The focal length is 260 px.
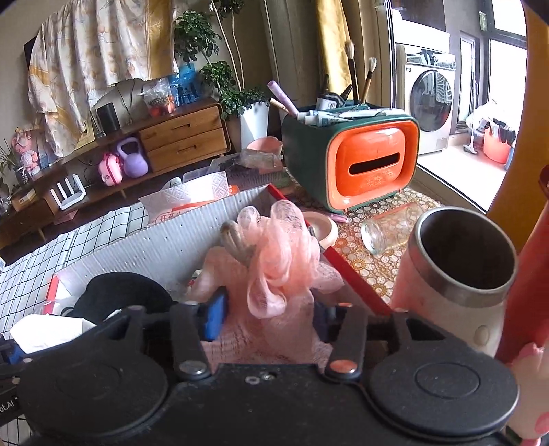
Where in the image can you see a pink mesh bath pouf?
(278,261)

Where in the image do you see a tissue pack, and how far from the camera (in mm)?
(192,199), 312 mm

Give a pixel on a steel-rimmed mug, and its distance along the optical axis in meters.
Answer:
[460,274], 0.172 meters

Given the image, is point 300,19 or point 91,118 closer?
point 300,19

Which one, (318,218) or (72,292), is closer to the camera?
(72,292)

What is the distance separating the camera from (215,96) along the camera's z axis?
152.8cm

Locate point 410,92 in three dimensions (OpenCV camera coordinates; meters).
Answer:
(0.909, -0.909, 1.279)

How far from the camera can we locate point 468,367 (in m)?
0.046

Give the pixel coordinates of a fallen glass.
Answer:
(388,230)

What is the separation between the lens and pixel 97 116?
1.346 meters

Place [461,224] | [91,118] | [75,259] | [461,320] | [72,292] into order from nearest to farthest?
[461,320], [461,224], [72,292], [75,259], [91,118]

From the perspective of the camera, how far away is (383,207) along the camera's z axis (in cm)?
38.5

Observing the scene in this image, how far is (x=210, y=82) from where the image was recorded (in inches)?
56.04

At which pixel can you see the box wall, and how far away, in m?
[154, 247], 0.258 m

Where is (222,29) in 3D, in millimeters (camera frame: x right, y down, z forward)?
(-295, -1273, 1197)

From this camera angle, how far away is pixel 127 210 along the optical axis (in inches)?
19.83

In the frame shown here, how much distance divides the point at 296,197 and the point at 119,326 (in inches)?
14.80

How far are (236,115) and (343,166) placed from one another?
1320mm

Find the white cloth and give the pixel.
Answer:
(48, 333)

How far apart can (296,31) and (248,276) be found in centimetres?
158.2

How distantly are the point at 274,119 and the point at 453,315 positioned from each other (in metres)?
1.781

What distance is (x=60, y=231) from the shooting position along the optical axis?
4.840 ft

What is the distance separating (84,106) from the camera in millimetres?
1209
